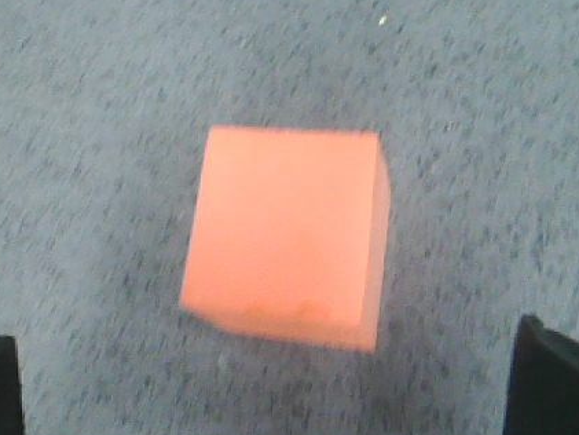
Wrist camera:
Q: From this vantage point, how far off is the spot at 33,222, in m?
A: 0.307 meters.
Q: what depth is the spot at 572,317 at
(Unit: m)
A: 0.248 meters.
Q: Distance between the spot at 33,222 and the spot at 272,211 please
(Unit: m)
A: 0.142 meters.
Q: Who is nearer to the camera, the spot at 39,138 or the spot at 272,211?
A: The spot at 272,211.
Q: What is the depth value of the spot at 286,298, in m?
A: 0.210 meters.
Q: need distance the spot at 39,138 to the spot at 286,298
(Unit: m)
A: 0.173 meters.
